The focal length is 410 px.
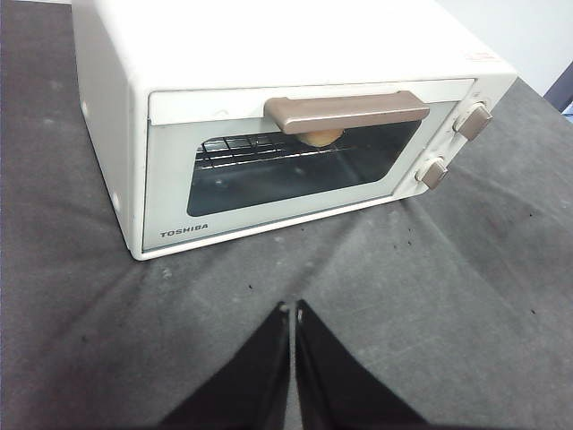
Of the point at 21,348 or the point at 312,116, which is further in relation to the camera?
the point at 21,348

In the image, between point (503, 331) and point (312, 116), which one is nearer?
point (312, 116)

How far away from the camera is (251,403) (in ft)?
0.231

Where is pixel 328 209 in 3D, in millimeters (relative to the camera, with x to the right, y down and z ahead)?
(39, -7, 456)

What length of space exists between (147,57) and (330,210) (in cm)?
27.2

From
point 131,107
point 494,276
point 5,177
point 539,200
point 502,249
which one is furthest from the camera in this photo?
point 539,200

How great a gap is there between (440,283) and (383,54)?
0.270m

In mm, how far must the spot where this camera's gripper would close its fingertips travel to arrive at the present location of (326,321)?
272

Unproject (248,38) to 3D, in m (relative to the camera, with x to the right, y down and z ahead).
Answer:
(-0.031, -0.121, 0.280)

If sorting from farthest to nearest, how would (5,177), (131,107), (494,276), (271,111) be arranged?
(494,276), (5,177), (271,111), (131,107)

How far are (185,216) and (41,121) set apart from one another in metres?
0.236

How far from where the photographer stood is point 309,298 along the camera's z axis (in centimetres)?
40.2

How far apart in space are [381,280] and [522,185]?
0.368 metres

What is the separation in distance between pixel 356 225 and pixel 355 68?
0.744 feet

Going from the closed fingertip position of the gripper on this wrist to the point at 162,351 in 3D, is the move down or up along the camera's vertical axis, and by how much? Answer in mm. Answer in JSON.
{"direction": "down", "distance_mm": 83}

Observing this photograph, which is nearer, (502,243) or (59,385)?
(59,385)

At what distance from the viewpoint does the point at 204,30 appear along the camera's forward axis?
0.270 m

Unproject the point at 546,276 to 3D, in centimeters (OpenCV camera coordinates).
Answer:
(33.2, 8.0, 53.6)

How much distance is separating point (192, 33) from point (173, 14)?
0.073ft

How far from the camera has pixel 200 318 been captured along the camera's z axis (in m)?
0.356

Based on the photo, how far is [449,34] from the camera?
398 millimetres

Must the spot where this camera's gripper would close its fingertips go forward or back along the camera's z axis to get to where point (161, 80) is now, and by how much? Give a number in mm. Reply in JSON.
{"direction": "forward", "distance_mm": 94}

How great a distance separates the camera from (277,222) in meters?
0.416

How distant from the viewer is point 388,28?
0.363 meters

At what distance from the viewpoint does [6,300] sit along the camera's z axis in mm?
317

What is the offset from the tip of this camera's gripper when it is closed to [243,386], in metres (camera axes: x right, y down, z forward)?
(-0.009, 0.005, -0.057)

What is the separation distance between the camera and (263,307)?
38.1cm
